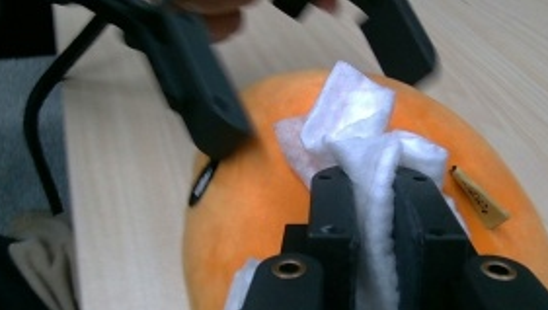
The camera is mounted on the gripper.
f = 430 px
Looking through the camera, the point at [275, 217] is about 10.6 centimeters away.
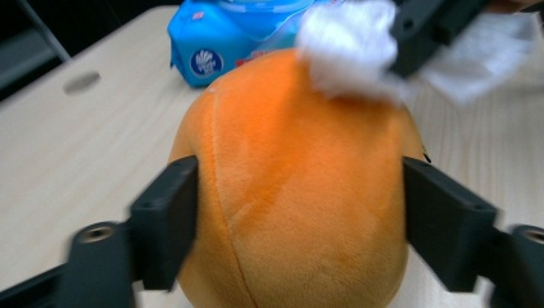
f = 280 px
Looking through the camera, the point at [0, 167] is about 28.1 centimeters away.
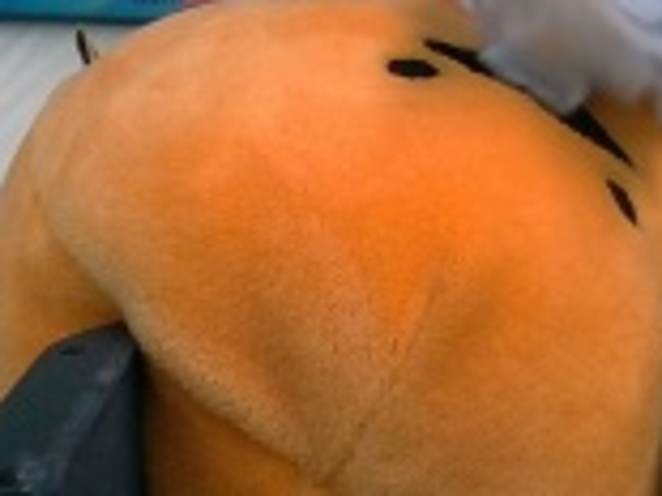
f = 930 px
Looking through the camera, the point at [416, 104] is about 9.3 centimeters away.
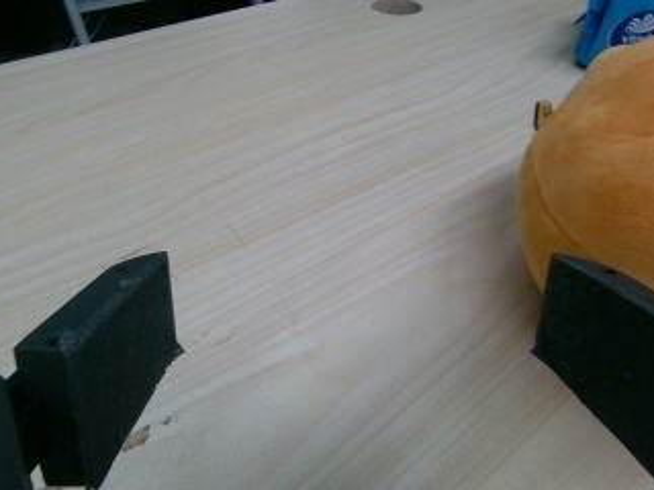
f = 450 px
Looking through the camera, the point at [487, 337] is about 17.3 centimeters away.
